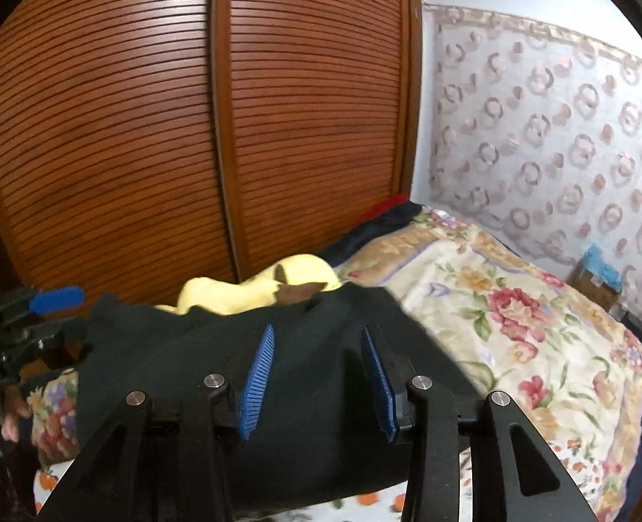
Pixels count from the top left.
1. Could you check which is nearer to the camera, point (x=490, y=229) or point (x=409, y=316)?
point (x=409, y=316)
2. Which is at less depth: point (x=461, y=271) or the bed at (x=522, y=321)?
the bed at (x=522, y=321)
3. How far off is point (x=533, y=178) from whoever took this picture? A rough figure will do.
124 centimetres
